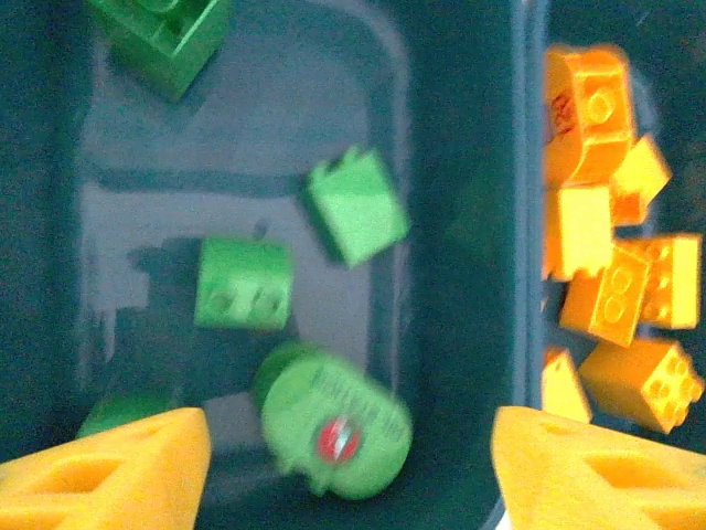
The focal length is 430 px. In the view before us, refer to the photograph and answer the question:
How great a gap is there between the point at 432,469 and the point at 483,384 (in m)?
0.043

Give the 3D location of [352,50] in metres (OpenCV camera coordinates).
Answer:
(0.003, -0.098, 0.195)

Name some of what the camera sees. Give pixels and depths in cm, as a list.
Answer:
- red emblem (339, 440): 16.0 cm

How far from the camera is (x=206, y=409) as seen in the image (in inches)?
6.82

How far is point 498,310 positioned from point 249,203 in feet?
0.349

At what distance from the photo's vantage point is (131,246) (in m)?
0.164

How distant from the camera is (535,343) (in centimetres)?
15.1

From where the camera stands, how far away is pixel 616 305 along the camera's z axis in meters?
0.225

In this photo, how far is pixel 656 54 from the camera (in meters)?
0.235

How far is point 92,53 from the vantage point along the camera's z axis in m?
0.155

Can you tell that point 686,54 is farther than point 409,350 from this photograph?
Yes

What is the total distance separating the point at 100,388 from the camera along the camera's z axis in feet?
0.523

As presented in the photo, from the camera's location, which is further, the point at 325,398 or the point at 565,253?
the point at 565,253

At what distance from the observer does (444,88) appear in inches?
7.25

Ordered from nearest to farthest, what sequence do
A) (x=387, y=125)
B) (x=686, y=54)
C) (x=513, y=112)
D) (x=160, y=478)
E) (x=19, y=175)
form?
(x=160, y=478), (x=19, y=175), (x=513, y=112), (x=387, y=125), (x=686, y=54)

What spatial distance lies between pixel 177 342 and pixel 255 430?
49 mm

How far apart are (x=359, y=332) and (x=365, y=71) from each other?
11.9 centimetres

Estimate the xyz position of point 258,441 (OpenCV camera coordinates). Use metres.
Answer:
(-0.037, 0.073, 0.181)
